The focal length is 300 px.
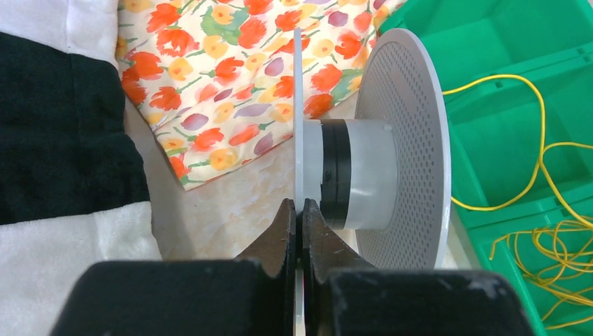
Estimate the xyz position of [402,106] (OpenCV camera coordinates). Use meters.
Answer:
(0.056, -0.034, 0.168)

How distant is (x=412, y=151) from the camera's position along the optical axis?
157 millimetres

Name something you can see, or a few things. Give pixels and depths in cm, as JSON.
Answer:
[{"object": "grey spool", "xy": [402, 150], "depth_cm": 17.0}]

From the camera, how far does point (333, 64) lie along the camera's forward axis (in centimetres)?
35.9

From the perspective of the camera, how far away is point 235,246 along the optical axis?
32.0cm

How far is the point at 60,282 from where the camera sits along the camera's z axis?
184 mm

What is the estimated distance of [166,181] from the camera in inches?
13.31

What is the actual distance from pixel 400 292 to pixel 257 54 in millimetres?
368

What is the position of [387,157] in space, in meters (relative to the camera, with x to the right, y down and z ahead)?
(0.051, -0.006, 0.179)

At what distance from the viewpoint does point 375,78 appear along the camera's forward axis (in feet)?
0.672

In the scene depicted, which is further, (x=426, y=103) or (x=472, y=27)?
(x=472, y=27)

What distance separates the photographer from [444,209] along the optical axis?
129 mm

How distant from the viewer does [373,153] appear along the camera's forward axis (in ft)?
0.594

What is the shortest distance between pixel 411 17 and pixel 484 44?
113mm

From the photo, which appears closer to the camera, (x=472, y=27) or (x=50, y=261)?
(x=50, y=261)

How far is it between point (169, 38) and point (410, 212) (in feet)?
1.137

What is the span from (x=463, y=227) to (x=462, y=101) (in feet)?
0.428

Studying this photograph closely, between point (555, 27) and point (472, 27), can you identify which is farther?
point (472, 27)
